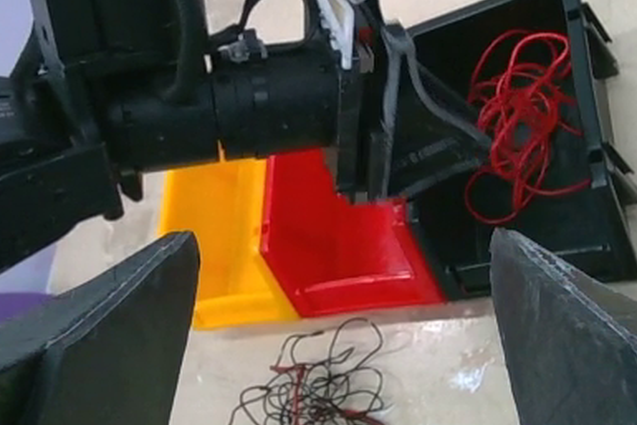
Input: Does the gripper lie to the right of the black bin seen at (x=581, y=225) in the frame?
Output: no
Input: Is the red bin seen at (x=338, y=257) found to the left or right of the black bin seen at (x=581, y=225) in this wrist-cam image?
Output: left
